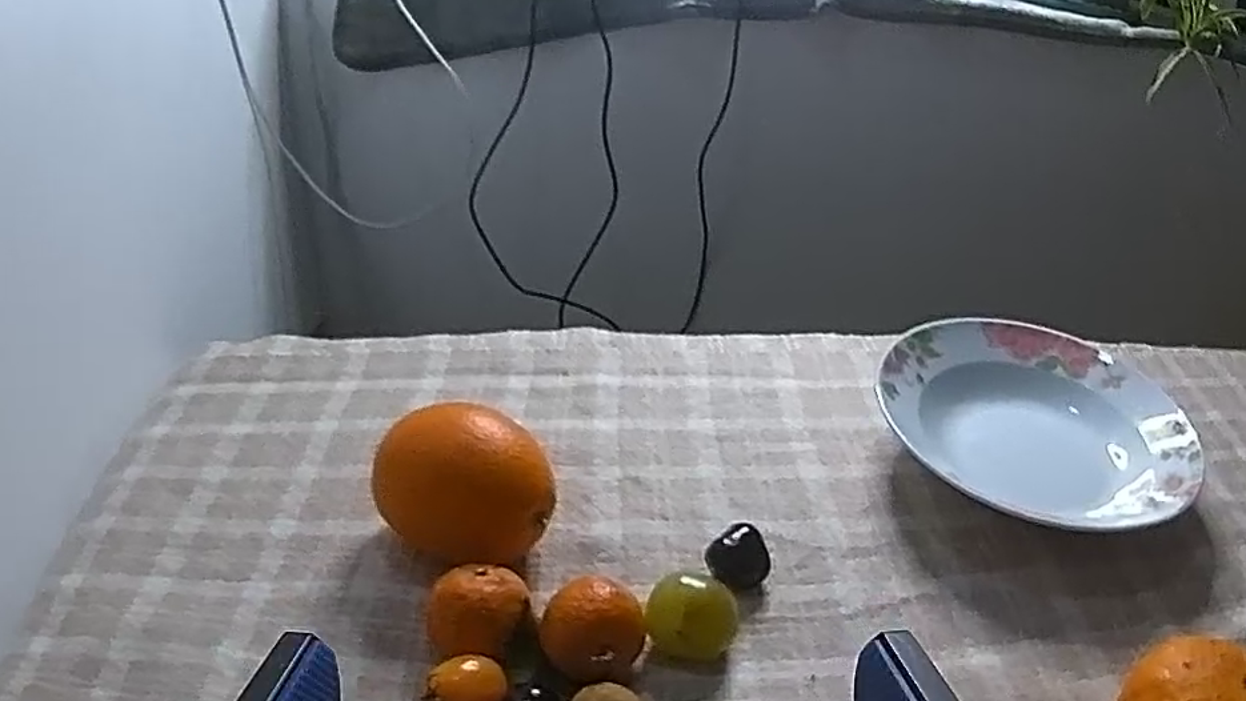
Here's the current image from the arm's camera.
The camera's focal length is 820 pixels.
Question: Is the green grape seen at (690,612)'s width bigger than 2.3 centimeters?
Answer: Yes

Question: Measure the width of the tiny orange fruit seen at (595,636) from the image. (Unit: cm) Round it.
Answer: 4 centimeters

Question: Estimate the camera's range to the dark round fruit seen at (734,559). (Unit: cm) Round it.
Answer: 32 centimeters

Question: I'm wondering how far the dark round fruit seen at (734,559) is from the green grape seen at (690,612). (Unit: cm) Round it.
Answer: 4 centimeters

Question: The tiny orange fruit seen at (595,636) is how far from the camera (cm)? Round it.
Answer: 27 centimeters

